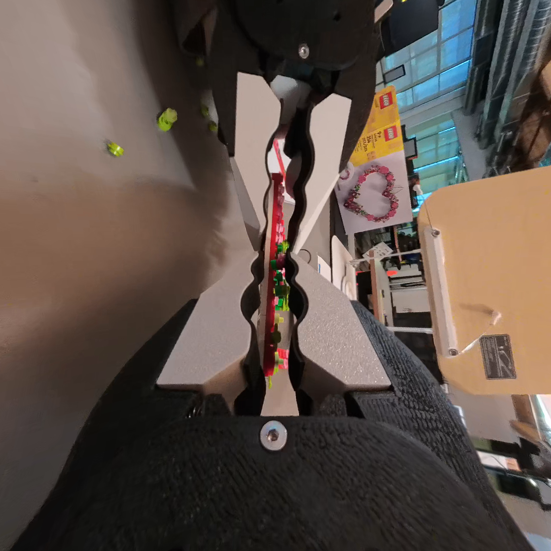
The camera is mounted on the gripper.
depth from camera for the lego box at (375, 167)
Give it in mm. 457 mm
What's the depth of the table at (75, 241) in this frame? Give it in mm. 110 mm
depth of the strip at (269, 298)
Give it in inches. 5.2 in
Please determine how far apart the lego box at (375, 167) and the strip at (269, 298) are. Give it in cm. 44.4 cm
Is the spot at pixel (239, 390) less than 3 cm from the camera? no
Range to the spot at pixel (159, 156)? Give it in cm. 15.4 cm
